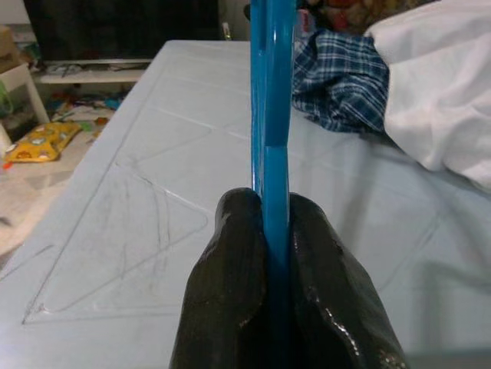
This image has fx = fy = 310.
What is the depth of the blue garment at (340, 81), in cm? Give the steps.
True span ≈ 10.4 cm
Edge pixels: (335, 131), (345, 35)
Span in pixels = √((345 − 335)² + (131 − 35)²) = 97 px
Depth = focal length × true span / span in pixels = 310 × 10.4 / 97 = 33.2 cm
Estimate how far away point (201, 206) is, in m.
0.239
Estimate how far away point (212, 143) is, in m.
0.326
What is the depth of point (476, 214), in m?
0.230
